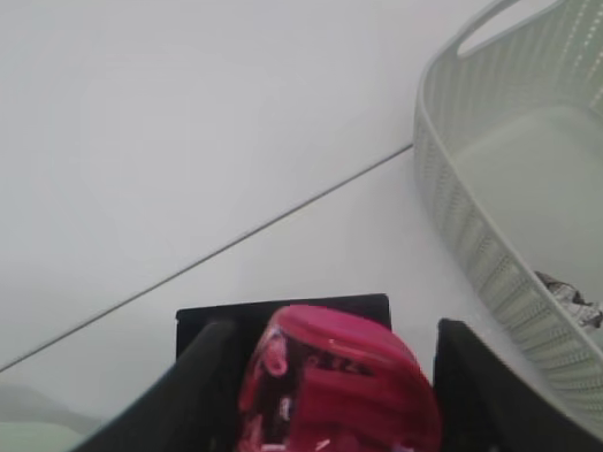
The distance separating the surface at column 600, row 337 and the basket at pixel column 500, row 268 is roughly 10 cm.
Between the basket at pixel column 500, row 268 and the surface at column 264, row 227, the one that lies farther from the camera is the surface at column 264, row 227.
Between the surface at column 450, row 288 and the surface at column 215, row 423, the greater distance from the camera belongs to the surface at column 450, row 288.
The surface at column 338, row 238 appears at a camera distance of 31 cm.
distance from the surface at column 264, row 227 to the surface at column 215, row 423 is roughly 22 cm
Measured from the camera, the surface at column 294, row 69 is 35 cm away.
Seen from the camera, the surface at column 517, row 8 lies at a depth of 36 cm.
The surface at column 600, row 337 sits 28 cm from the camera.
